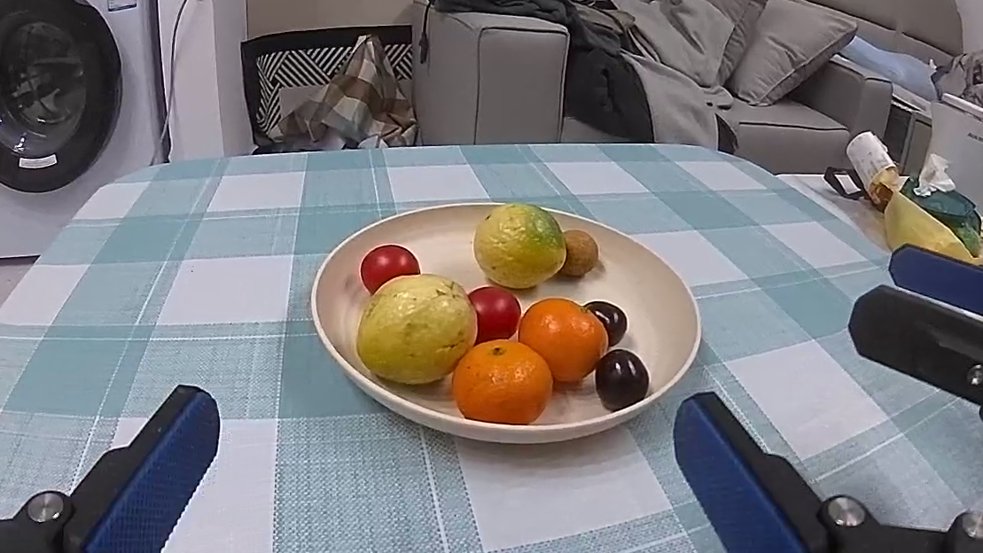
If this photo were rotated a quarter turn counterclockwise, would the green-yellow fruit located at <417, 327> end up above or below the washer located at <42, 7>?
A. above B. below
A
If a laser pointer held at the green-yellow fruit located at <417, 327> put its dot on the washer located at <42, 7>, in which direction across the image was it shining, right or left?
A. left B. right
A
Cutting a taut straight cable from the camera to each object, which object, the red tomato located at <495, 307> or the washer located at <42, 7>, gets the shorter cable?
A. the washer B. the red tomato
B
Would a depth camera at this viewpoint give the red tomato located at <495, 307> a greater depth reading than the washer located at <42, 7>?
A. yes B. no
B
